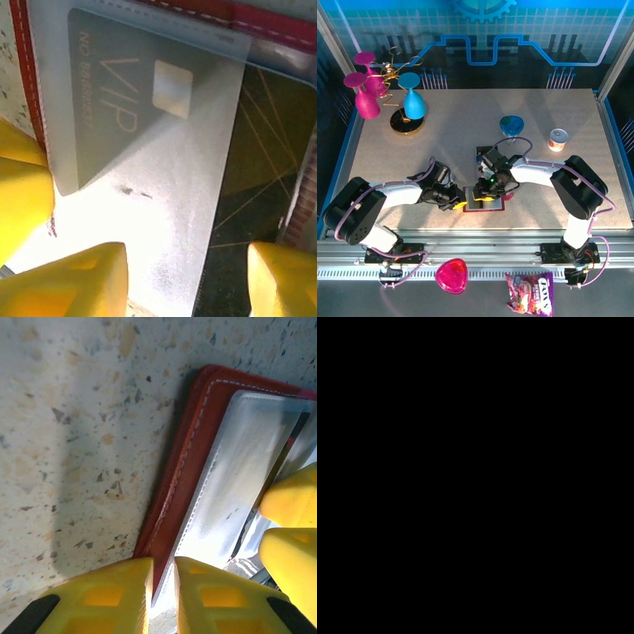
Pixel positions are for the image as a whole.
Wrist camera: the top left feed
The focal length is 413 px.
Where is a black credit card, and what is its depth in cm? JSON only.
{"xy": [271, 158], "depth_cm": 7.9}
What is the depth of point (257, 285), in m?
0.085
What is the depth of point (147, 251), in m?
0.115
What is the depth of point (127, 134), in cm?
9.8
